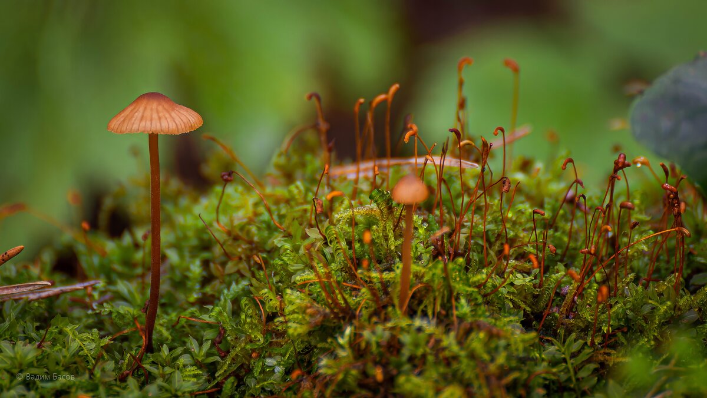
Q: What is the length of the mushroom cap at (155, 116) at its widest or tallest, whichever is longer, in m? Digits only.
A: 0.014
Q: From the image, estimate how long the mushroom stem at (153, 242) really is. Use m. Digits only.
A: 0.036
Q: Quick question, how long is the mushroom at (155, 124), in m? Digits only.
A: 0.040
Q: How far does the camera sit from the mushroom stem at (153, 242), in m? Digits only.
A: 0.102
